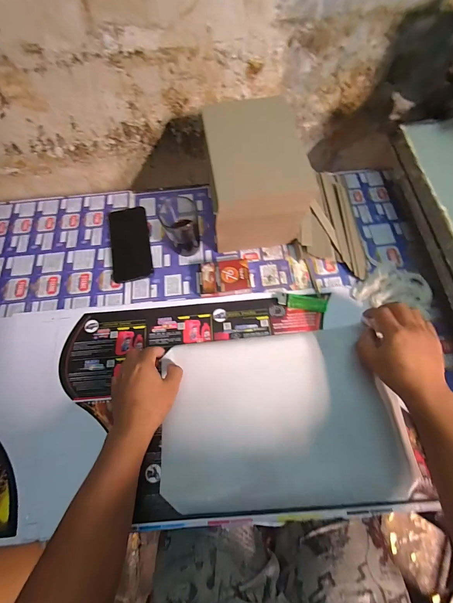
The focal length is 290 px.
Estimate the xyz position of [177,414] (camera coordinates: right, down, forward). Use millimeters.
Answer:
(-73, 167, 435)

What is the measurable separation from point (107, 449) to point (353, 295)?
1.427 ft

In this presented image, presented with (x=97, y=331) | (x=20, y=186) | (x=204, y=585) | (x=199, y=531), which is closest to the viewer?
(x=204, y=585)

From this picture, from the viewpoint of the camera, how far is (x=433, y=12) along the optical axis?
1.621 feet

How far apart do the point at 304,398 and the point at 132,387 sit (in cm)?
25.5

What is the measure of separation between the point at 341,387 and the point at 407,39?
0.62 m

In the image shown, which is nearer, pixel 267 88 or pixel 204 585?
pixel 204 585

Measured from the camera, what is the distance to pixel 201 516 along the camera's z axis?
39.7 centimetres

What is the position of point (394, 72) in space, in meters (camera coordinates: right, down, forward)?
(0.325, -0.443, 0.568)

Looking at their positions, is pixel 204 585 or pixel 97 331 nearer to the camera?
pixel 204 585

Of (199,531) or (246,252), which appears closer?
(199,531)

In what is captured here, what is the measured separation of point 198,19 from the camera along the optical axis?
18.11 inches

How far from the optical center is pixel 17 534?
390mm

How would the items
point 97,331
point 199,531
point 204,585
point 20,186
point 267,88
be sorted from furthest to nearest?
point 20,186 > point 267,88 > point 97,331 > point 199,531 > point 204,585

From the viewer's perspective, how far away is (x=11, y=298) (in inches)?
21.33

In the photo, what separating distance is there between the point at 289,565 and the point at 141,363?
0.36 metres

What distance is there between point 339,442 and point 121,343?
37.2 centimetres

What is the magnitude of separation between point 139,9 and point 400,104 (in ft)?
1.47

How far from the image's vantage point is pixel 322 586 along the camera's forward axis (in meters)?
0.38

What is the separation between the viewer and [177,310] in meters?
0.51

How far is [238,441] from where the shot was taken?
436 millimetres

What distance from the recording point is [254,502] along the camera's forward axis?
40.8cm

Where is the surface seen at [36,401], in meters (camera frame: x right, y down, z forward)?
(-0.297, 0.156, 0.461)
